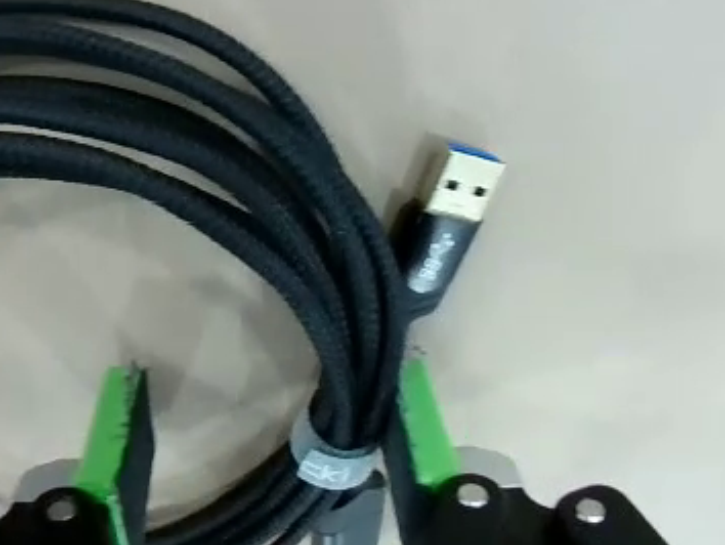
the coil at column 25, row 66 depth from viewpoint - 0.114m
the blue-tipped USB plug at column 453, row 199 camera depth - 0.134m
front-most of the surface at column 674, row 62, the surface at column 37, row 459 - the surface at column 674, row 62
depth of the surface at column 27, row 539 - 0.096m
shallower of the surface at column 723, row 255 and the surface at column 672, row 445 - the surface at column 723, row 255
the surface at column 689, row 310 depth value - 0.164m
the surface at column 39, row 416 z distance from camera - 0.154m
